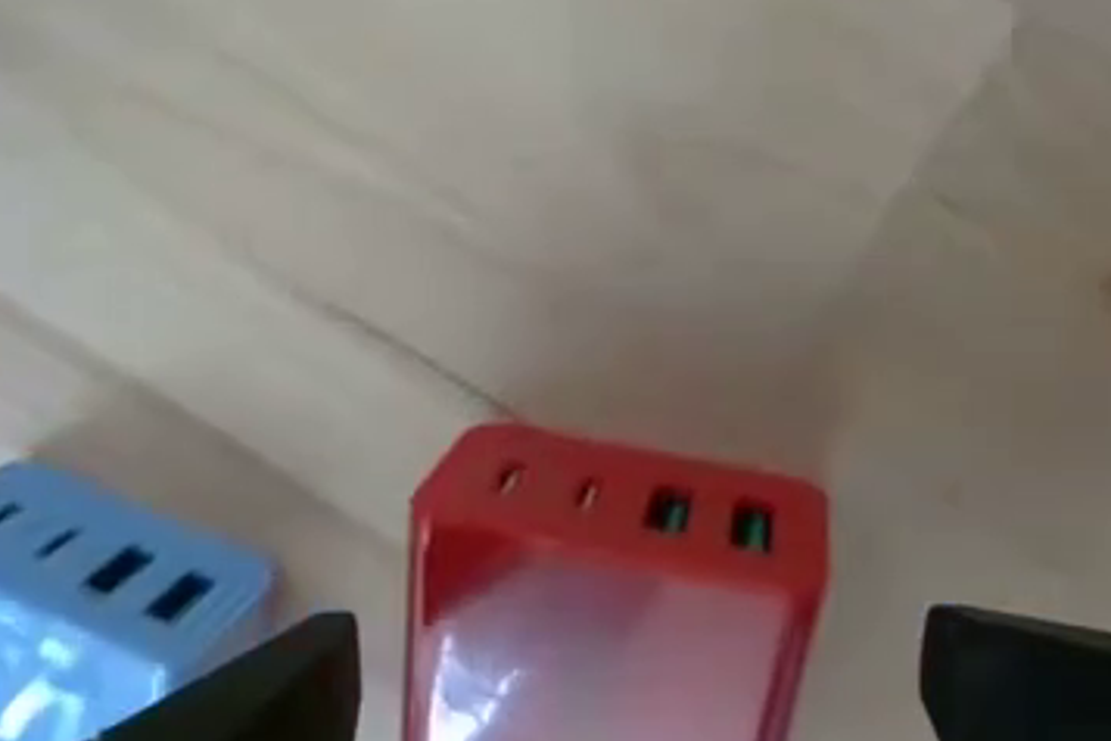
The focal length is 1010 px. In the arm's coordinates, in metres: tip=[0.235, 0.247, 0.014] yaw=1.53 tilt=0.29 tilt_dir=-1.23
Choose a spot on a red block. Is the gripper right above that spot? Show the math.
Red block: pixel (611, 720)
Going straight down, the gripper lands at: (657, 658)
Error right in the image ≈ -0.004 m
Error up in the image ≈ -0.008 m
Image right, in the arm's axes = (cos(yaw), sin(yaw)) = (cos(1.53), sin(1.53)) = (0.041, 0.999)
Image up, in the arm's axes = (-sin(yaw), cos(yaw)) = (-0.999, 0.041)
Move = error right · image right + error up · image up = -0.004 · (0.041, 0.999) + (-0.008) · (-0.999, 0.041) = (0.008, -0.004) m
New position = tip + move = (0.235, 0.247) + (0.008, -0.004) = (0.243, 0.243) m
Length of the move = √(0.008² + (-0.004)²) = 0.009 m
Lined up (within 0.02 m)? 0.009 < 0.02, so yes
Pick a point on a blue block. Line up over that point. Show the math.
Blue block: pixel (70, 642)
Going straight down, the gripper lands at: (657, 658)
Error right in the image ≈ -0.076 m
Error up in the image ≈ -0.011 m
Image right, in the arm's axes = (cos(yaw), sin(yaw)) = (cos(1.53), sin(1.53)) = (0.041, 0.999)
Image up, in the arm's axes = (-sin(yaw), cos(yaw)) = (-0.999, 0.041)
Move = error right · image right + error up · image up = -0.076 · (0.041, 0.999) + (-0.011) · (-0.999, 0.041) = (0.008, -0.076) m
New position = tip + move = (0.235, 0.247) + (0.008, -0.076) = (0.243, 0.171) m
Length of the move = √(0.008² + (-0.076)²) = 0.076 m
Lined up to begin with (within 0.02 m)? 0.076 ≥ 0.02, so no
